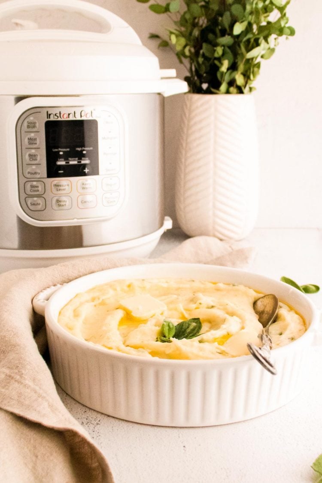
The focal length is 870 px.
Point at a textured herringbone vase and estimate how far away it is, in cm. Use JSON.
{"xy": [217, 166], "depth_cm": 123.7}
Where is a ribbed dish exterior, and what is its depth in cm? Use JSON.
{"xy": [176, 384], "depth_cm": 75.8}
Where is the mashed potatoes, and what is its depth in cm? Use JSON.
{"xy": [174, 303], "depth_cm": 91.5}
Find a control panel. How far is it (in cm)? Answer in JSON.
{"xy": [71, 162], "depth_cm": 100.6}
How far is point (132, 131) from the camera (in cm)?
104.7
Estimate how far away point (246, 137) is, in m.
1.240
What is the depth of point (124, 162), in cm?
104.3
